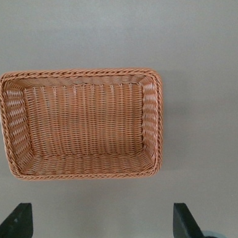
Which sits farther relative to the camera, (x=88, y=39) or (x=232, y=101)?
(x=232, y=101)

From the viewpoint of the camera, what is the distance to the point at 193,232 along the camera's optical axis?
11.5cm

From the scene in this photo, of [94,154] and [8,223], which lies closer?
[8,223]

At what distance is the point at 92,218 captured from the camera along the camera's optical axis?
0.633m

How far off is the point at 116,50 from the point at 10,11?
0.790 ft

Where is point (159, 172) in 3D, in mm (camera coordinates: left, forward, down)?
(-102, 604, 135)

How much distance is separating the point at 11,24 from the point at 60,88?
0.560 feet

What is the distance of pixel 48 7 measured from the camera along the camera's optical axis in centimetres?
50.6

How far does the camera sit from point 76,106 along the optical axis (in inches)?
21.80

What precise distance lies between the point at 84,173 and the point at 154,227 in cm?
26.7

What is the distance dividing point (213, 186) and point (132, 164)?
0.759 ft

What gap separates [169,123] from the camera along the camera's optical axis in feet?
1.883

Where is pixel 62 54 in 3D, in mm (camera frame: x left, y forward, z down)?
(127, 530, -143)

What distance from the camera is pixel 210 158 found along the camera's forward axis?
0.599m

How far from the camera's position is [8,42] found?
0.521 meters

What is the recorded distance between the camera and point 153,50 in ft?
1.747

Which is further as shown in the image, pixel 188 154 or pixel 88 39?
pixel 188 154

